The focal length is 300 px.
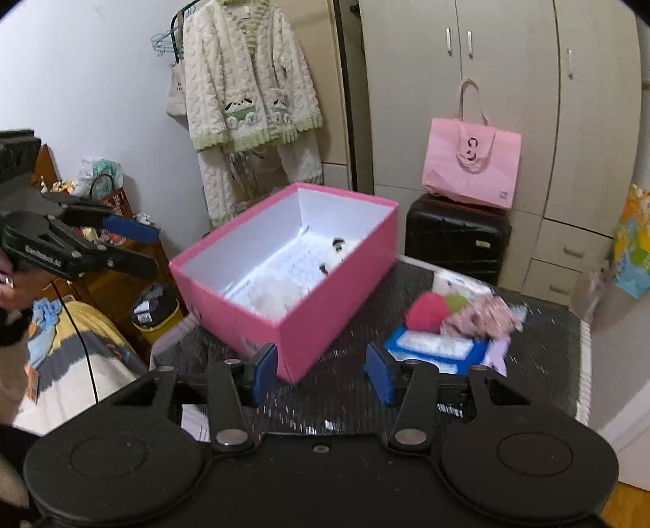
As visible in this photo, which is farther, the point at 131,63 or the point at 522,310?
the point at 131,63

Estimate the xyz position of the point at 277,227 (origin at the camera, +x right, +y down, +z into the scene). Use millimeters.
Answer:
(-77, -100, 540)

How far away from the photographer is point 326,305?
0.344m

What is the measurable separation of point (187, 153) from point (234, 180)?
32.2cm

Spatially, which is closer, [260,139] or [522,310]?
[522,310]

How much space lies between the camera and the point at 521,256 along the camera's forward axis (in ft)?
3.397

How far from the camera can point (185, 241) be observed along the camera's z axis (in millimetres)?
1667

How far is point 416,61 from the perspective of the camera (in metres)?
0.808

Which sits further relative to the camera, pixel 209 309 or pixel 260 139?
pixel 260 139

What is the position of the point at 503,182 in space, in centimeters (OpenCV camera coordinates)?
(58.2, -31.6, 79.6)

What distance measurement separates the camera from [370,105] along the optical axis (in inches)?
39.63

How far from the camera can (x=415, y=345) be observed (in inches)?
13.48

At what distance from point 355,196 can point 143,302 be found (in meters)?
1.012

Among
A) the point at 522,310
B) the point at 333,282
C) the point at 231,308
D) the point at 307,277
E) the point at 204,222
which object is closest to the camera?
the point at 231,308

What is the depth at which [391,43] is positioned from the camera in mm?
805

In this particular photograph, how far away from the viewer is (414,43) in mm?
766

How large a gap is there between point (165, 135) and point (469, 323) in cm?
163.2

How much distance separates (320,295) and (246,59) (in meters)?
1.022

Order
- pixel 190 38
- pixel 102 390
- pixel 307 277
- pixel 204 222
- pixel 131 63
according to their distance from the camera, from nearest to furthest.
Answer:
1. pixel 307 277
2. pixel 102 390
3. pixel 190 38
4. pixel 131 63
5. pixel 204 222

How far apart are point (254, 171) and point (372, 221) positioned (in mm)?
1294

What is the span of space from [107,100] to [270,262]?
130.9cm

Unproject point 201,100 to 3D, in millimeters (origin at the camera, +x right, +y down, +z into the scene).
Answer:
(-404, -619, 839)

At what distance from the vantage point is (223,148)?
102.5 cm
